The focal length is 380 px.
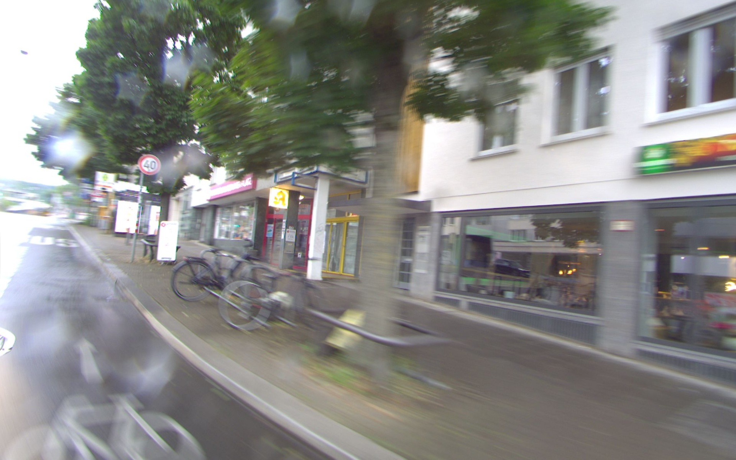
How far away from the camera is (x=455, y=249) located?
1177 centimetres

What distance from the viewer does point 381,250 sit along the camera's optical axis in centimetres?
426

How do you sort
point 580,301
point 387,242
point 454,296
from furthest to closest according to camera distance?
point 580,301 > point 454,296 > point 387,242

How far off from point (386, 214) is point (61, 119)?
34165 millimetres

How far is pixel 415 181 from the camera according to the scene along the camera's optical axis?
11.5m

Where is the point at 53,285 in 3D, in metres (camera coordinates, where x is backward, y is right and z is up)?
(-7.47, -6.25, -0.85)

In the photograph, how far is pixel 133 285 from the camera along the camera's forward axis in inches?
310

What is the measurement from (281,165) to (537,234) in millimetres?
9583

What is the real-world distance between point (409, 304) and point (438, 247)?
1.79m

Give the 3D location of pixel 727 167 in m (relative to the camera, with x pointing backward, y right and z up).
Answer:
(-5.86, 5.55, 1.08)

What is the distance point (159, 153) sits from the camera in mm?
12915

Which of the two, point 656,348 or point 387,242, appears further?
point 656,348

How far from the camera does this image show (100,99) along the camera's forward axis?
10841 mm

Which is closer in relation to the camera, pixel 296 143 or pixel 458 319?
pixel 296 143

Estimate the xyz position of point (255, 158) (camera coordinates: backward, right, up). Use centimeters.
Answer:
(-641, -194, 134)

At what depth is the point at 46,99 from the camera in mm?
29288

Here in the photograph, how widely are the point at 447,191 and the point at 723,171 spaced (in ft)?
18.5

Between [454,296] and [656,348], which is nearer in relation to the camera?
[656,348]

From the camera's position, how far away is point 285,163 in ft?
18.6

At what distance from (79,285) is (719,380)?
11.6 m

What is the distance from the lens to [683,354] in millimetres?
6135

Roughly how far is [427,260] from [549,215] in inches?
137

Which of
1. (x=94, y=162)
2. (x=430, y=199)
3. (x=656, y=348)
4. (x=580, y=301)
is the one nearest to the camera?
(x=656, y=348)
